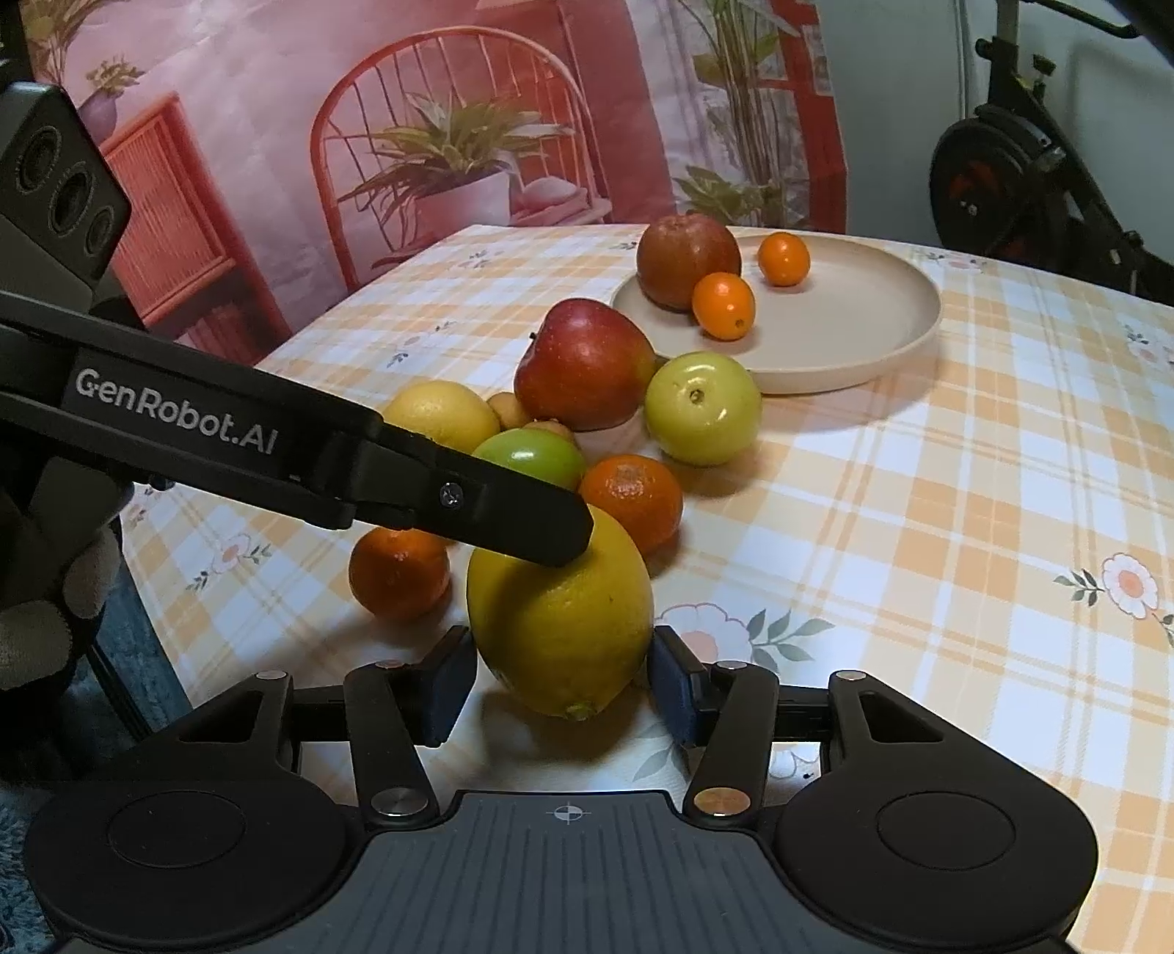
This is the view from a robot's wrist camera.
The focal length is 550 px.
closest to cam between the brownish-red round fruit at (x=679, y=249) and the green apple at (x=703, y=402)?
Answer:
the green apple
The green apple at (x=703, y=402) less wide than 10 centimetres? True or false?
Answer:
true
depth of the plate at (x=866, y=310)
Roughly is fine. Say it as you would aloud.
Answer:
twenty-eight centimetres
